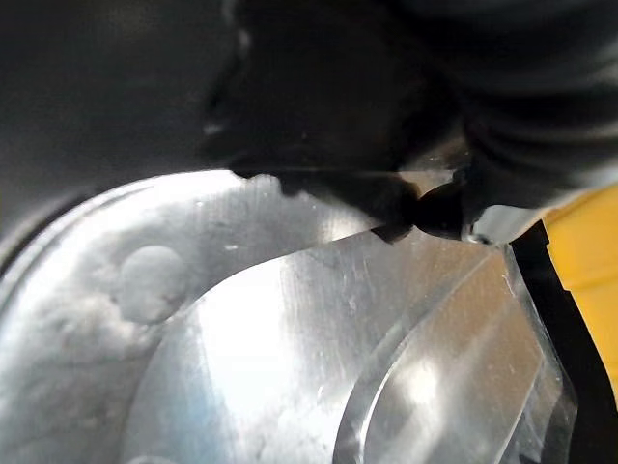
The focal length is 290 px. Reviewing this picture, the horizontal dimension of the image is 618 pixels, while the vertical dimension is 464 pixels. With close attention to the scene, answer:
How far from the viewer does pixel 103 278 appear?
0.051 meters

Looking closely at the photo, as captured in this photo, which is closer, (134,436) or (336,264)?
(134,436)

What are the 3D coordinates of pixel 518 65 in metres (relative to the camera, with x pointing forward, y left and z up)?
(0.033, -0.023, 0.020)

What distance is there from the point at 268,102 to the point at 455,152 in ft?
0.187

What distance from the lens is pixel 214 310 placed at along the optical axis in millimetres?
62

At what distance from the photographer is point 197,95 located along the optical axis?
0.044m

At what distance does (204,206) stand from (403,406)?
8.8cm

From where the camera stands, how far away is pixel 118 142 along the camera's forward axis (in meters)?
0.045

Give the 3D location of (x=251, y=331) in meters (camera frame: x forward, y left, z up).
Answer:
(0.066, 0.015, -0.020)

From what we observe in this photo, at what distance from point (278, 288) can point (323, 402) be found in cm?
3.4

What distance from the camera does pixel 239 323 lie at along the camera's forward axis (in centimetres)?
6.5

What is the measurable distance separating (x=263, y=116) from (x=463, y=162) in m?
0.067

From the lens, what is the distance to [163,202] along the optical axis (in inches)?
2.22

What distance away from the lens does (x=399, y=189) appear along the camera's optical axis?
93 millimetres

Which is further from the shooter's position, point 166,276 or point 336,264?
point 336,264

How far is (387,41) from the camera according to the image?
0.042m

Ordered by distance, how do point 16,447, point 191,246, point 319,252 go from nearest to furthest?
point 16,447
point 191,246
point 319,252

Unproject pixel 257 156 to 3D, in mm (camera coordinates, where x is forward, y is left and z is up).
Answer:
(63, 13, 19)

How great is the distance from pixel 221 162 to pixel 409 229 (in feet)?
0.225

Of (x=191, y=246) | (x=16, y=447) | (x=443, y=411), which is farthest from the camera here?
(x=443, y=411)

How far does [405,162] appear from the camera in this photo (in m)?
0.086

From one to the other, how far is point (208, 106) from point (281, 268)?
0.132ft

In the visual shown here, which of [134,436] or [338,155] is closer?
[134,436]
